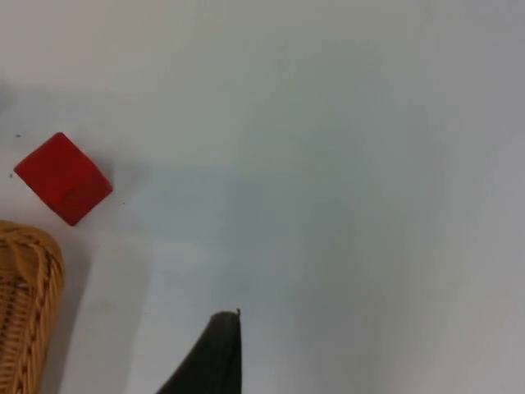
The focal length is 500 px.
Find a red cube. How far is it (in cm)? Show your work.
Pixel: (59, 172)
Edges: (37, 149), (93, 208)
Apparent size = √((93 − 37)² + (208 − 149)²) = 81 px
Physical size ≈ 6.6 cm
Depth = focal length × physical size / apparent size = 500 × 6.6 / 81 = 40.7 cm
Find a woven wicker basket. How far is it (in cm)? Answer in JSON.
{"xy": [31, 268], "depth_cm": 39.7}
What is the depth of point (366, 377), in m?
0.390
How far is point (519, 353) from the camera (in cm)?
39.5
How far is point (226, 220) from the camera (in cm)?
44.0
